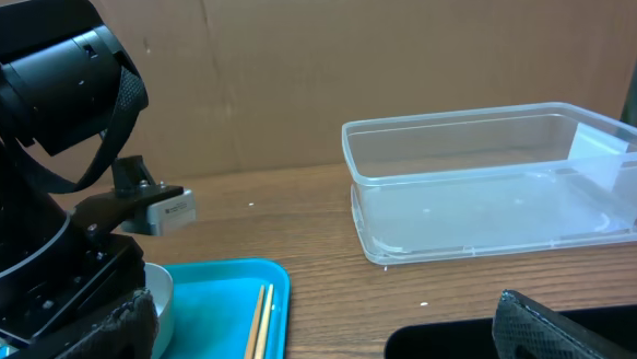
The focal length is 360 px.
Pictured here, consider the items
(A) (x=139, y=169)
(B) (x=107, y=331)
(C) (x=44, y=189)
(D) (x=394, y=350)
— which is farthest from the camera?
(A) (x=139, y=169)

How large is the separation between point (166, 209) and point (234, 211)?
0.271 m

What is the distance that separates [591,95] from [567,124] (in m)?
0.173

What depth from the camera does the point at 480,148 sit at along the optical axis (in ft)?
1.661

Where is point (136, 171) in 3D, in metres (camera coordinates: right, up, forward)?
(-0.139, 0.006, 0.270)

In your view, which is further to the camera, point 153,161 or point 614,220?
point 153,161

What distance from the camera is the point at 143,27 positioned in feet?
1.776

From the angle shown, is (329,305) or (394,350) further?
(329,305)

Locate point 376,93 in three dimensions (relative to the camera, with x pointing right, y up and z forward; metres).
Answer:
(0.096, 0.142, 0.586)

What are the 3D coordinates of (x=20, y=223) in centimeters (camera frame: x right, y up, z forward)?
(-14.8, -2.2, 17.7)

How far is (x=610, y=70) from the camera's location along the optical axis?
56.3 centimetres

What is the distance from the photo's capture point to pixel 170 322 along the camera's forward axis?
312 mm

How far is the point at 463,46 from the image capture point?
54.9cm

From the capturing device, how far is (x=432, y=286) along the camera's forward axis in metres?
0.348

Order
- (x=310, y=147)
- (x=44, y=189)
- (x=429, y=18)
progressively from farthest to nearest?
(x=310, y=147), (x=429, y=18), (x=44, y=189)

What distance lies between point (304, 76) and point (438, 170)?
0.845 feet

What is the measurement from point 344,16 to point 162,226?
1.385ft

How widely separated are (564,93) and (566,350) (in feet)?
2.146

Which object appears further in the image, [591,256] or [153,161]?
[153,161]

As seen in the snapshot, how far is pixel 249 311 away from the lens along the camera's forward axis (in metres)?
0.340

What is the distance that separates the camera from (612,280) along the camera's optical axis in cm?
32.8

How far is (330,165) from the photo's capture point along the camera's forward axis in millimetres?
638

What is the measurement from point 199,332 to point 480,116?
433 millimetres
